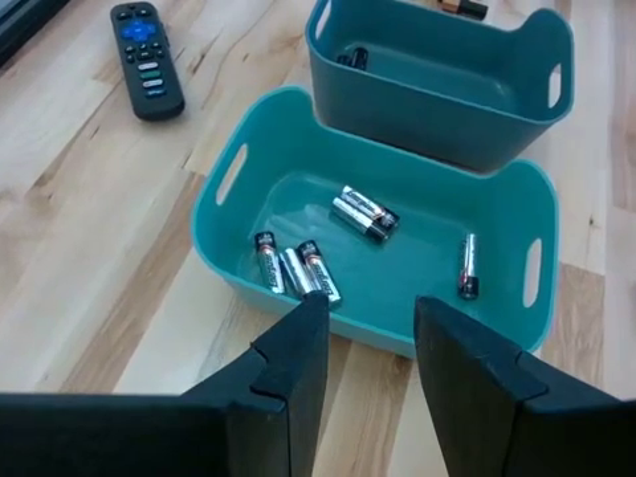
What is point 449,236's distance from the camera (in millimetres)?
329

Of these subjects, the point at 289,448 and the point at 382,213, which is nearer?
the point at 289,448

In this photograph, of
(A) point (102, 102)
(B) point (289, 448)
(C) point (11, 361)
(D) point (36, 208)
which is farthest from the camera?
(A) point (102, 102)

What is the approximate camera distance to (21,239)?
30.7 cm

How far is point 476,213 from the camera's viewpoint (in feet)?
1.055

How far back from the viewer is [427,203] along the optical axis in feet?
1.088

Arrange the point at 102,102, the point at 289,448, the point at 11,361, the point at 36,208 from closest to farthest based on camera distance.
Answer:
1. the point at 289,448
2. the point at 11,361
3. the point at 36,208
4. the point at 102,102

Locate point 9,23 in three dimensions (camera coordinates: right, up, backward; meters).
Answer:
(-0.271, 0.189, -0.386)

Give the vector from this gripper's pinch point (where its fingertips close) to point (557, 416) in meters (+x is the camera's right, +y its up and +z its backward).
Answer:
(0.013, 0.000, 0.062)

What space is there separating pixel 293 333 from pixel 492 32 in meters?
0.401

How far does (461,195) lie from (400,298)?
9.0 cm

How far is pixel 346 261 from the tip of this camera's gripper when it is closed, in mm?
205

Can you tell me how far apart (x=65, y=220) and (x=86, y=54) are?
173 mm

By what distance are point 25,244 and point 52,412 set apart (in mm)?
325

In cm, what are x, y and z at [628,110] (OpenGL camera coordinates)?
(31.5, 13.0, -41.9)

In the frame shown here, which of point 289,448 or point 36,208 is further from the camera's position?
point 36,208

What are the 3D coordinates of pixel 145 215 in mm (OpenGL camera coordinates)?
(-128, 17, -323)

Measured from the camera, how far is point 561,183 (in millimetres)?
369

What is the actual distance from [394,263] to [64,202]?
0.248 m

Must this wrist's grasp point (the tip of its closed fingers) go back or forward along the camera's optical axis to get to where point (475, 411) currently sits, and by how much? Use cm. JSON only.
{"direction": "back", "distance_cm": 4.0}

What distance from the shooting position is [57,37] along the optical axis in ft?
1.314

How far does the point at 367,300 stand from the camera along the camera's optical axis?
0.986 ft

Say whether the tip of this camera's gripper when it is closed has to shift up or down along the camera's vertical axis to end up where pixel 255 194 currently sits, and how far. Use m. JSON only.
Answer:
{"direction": "up", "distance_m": 0.052}

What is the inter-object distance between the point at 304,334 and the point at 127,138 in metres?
0.327

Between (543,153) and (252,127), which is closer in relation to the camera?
(252,127)

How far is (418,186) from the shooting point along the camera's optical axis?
1.058ft

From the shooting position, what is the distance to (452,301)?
12.00 inches
